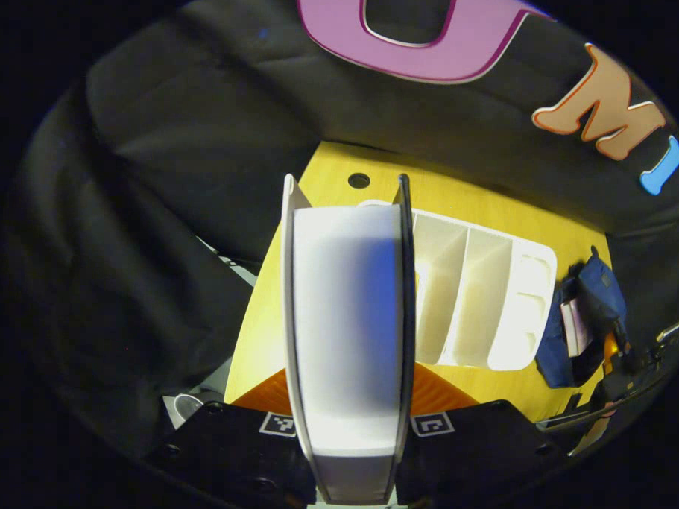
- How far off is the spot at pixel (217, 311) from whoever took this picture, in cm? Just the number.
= 80
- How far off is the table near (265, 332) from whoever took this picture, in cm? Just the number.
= 42
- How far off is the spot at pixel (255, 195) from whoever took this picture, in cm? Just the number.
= 64
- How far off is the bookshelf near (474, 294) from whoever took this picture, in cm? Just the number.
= 40
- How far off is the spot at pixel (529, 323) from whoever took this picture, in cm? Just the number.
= 28
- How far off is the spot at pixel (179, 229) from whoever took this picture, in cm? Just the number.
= 52
